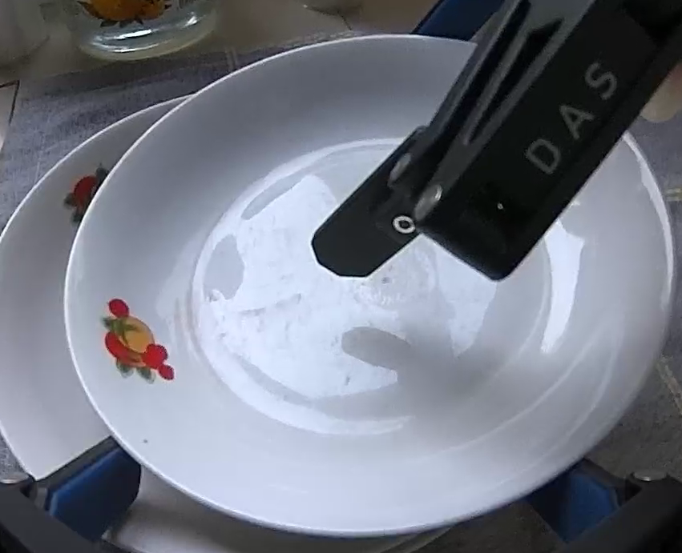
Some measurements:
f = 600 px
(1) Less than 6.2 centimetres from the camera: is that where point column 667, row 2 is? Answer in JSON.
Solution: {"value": false}
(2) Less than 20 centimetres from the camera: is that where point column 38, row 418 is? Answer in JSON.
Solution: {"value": true}
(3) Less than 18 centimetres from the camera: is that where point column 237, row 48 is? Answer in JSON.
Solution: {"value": false}
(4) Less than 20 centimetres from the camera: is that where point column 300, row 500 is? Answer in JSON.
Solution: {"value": true}
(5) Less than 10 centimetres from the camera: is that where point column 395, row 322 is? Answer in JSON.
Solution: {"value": false}
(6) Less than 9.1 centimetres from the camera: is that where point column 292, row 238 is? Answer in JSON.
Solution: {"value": false}
